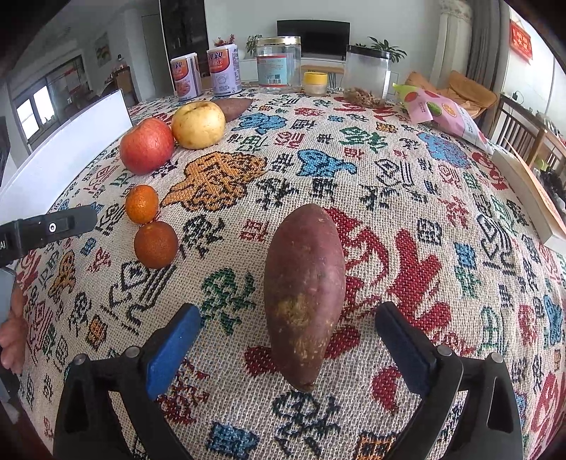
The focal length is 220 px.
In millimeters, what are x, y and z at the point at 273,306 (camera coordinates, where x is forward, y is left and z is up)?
(88, 5, -26)

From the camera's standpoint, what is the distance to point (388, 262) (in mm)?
129

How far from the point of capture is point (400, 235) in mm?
144

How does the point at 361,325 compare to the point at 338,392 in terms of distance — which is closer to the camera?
the point at 338,392

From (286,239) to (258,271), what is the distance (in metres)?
0.037

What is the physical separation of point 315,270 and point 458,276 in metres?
0.117

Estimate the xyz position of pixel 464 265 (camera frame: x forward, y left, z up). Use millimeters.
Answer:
(125, -136, -17)

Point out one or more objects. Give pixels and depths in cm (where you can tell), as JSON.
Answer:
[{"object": "reddish-brown sweet potato", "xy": [304, 290], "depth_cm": 8.6}, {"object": "darker orange", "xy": [156, 244], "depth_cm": 11.7}, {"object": "pink snack bag", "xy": [446, 113], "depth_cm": 24.2}, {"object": "clear jar", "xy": [279, 65]}, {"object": "black-lidded container", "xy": [368, 71], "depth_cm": 26.8}, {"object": "small yellow-lidded jar", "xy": [316, 83], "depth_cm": 32.7}]

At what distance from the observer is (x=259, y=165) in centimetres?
19.8

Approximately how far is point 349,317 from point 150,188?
0.568 ft

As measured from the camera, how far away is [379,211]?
0.497ft

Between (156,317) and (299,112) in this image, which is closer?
(156,317)

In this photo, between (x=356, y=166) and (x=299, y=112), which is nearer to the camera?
(x=356, y=166)

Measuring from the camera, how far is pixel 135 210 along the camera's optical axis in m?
0.138

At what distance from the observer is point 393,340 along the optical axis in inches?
3.23

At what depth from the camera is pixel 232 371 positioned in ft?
0.312

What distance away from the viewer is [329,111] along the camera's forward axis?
0.290 m

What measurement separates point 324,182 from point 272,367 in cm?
13.3
